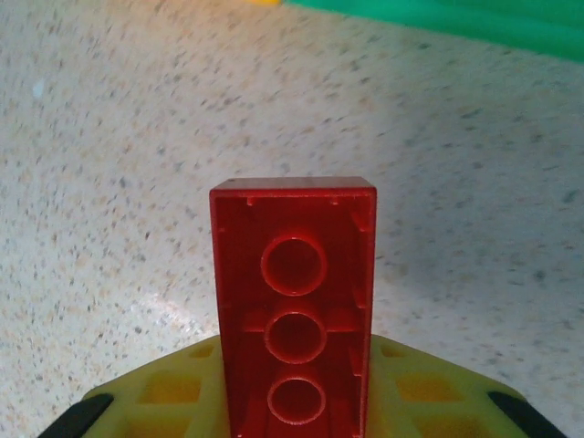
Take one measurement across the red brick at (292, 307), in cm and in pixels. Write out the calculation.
Real size ≈ 3.2 cm
Opposite edges: (218, 307), (371, 307)
Apparent size = 371 − 218 = 153 px
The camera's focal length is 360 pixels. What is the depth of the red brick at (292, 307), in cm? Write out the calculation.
Depth = focal length × real size / apparent size = 360 × 3.2 / 153 = 7.5 cm
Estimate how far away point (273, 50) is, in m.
0.158
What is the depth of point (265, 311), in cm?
8.0
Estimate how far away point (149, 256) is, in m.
0.176
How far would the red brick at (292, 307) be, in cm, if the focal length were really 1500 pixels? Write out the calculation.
Depth = focal length × real size / apparent size = 1500 × 3.2 / 153 = 31.4 cm
